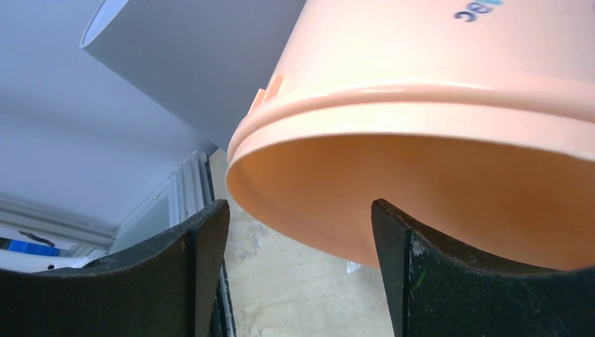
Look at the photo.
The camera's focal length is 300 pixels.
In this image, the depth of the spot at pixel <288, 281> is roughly 14.3 inches.
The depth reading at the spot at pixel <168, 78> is 11.4 inches.
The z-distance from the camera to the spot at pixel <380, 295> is 11.5 inches.
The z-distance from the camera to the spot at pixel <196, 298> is 4.0 inches.
